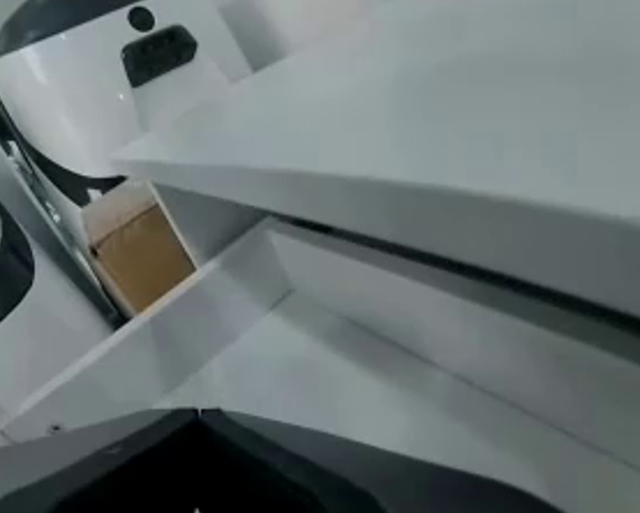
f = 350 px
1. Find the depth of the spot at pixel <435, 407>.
Around 9.0 in.
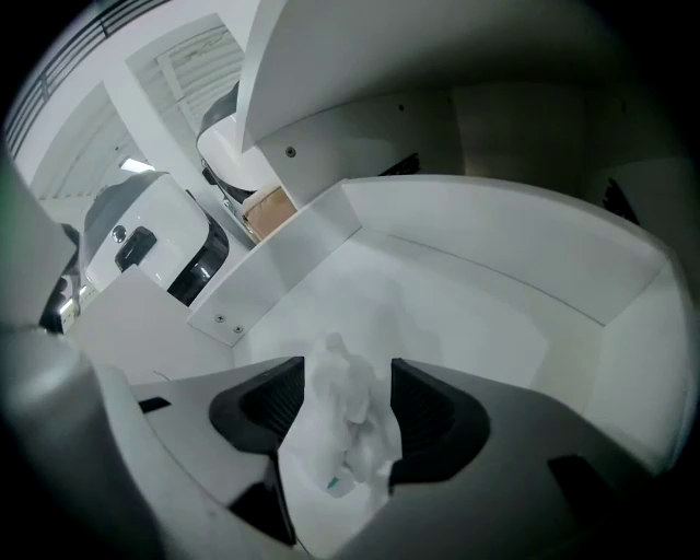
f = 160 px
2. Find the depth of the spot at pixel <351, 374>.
Around 5.0 in.
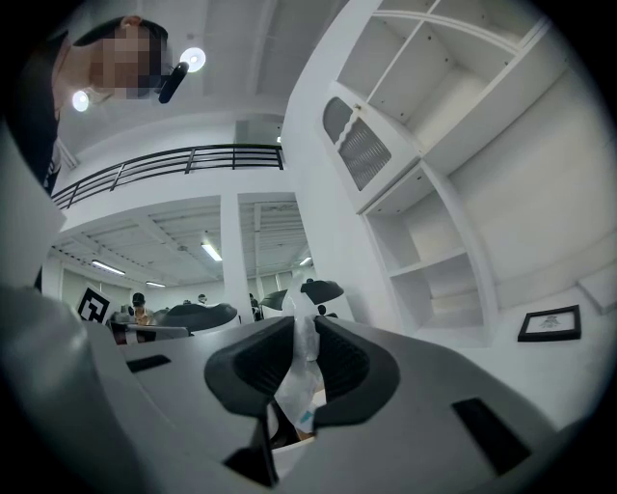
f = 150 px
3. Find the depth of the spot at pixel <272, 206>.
Around 101.3 in.
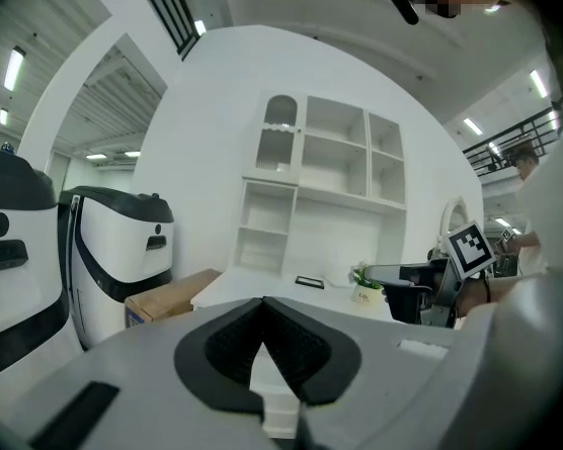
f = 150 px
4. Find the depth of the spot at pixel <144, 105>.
Around 57.4 in.
